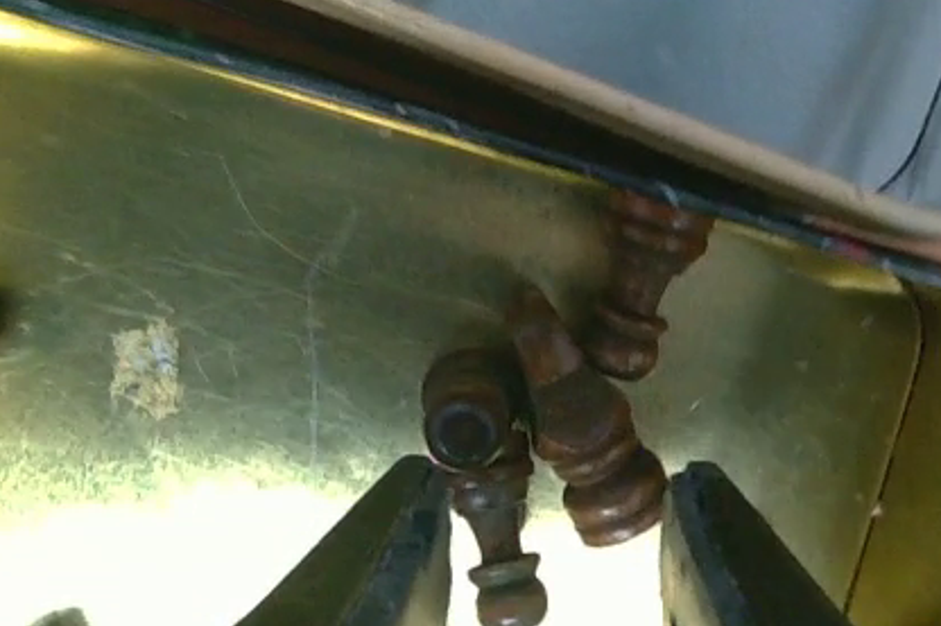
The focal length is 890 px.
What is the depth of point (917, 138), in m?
0.144
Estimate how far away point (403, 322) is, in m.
0.142
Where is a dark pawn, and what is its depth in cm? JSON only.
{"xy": [586, 437], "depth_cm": 12.5}
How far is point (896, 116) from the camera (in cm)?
14.4
